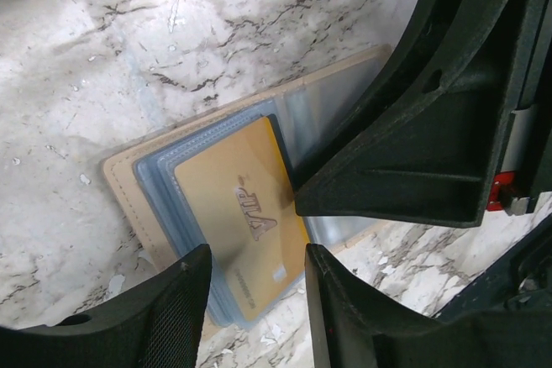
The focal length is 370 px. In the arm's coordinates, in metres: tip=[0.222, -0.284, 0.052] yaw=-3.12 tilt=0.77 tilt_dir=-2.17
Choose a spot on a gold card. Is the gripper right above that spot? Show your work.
Gold card: pixel (233, 181)
Spot straight below the gripper: (233, 233)
Error right in the picture ≈ 0.002 m
Error up in the picture ≈ 0.025 m
Picture right, in the arm's axes = (cos(yaw), sin(yaw)) = (cos(-3.12), sin(-3.12)) = (-1.000, -0.022)
Picture up, in the arm's axes = (-sin(yaw), cos(yaw)) = (0.022, -1.000)
Move = error right × picture right + error up × picture up = 0.002 × (-1.000, -0.022) + 0.025 × (0.022, -1.000) = (-0.001, -0.025) m
New position = tip + move = (0.222, -0.284) + (-0.001, -0.025) = (0.221, -0.309) m
Distance to move = √((-0.001)² + (-0.025)²) = 0.025 m
Lined up (within 0.02 m)? 0.025 ≥ 0.02, so no
